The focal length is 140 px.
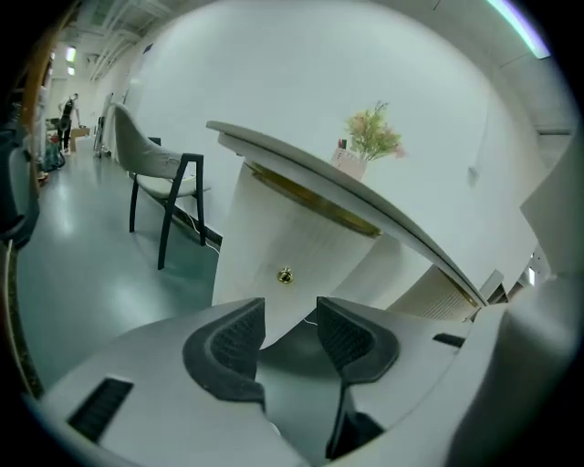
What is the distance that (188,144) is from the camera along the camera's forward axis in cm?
76.5

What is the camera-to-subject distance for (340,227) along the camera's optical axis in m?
0.20

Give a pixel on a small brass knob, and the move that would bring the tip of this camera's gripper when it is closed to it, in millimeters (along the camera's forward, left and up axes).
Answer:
(285, 275), offset (123, 20, -21)

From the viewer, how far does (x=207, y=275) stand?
71.9cm

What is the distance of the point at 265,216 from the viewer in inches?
8.32

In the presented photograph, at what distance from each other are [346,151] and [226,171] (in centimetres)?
68.7

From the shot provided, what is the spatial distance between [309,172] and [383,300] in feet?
3.57

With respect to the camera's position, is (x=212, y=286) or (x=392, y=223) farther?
(x=212, y=286)

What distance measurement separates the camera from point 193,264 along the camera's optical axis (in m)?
0.73

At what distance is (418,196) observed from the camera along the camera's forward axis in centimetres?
55.0

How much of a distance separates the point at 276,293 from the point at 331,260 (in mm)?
125

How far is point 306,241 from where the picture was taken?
21.1 centimetres

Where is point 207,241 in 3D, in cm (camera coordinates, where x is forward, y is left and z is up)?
(91.3, 61.7, -6.5)

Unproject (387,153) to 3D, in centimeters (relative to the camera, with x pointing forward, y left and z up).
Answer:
(43.7, -37.4, 31.1)

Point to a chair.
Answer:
(160, 178)

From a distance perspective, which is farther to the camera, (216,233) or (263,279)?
(216,233)

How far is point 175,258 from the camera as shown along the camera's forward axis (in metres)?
0.70

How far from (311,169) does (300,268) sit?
17.2 cm
